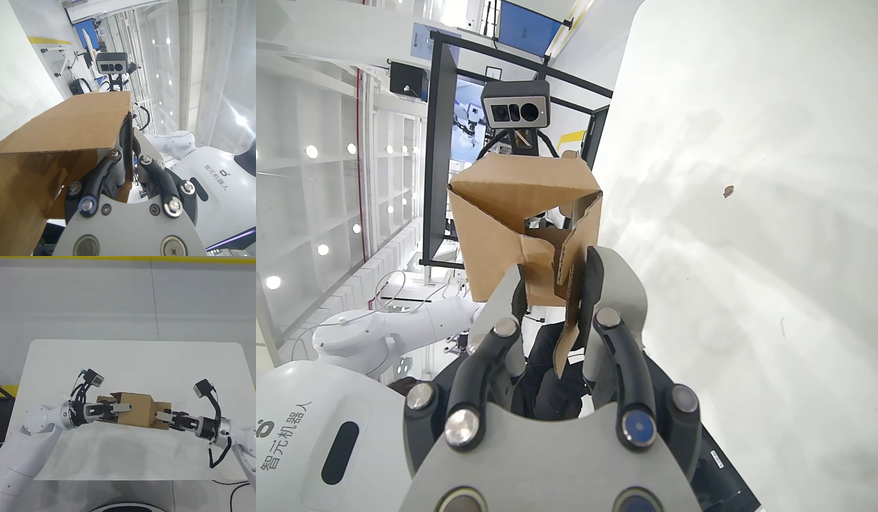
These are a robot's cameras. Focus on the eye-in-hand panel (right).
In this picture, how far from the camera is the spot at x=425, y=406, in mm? ~65 millimeters
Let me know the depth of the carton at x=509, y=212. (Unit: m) ~0.124 meters
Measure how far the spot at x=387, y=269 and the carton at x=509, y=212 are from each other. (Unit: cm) ~586.6 centimeters
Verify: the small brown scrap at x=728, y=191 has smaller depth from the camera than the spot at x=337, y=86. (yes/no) yes
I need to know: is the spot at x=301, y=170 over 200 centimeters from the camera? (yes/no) yes
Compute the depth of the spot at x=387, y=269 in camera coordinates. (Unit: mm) ~4687 millimeters
